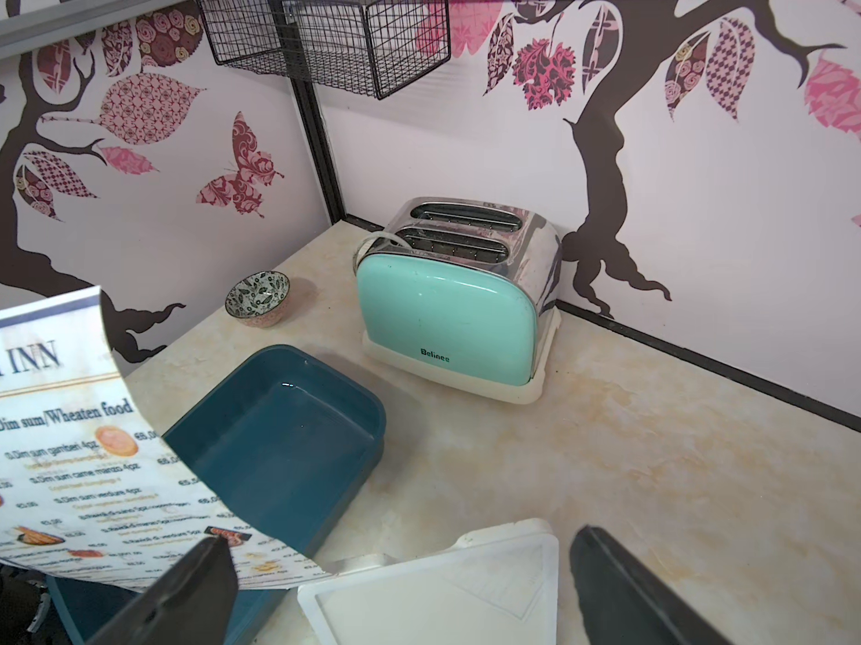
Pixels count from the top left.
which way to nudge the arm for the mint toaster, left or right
Should be right.

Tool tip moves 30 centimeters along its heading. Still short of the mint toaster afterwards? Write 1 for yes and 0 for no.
1

